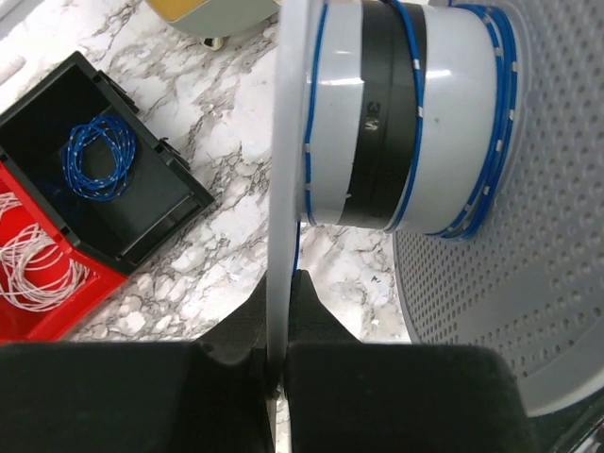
> Quick sanity check: the point at 323,328 more than 50 millimeters out from the camera? True or false?
True.
> How far away from the viewer does the point at 48,209 sit?
331 millimeters.
> Which object lies further away from the lens, the point at 64,125 or the point at 561,41?
The point at 64,125.
> So how far away from us is the point at 66,43 in this picture?
421 millimeters.
> Need depth of the point at 165,226 from the camera.
372 millimeters.
> Let me know the depth of the point at 330,20.
106 millimeters.
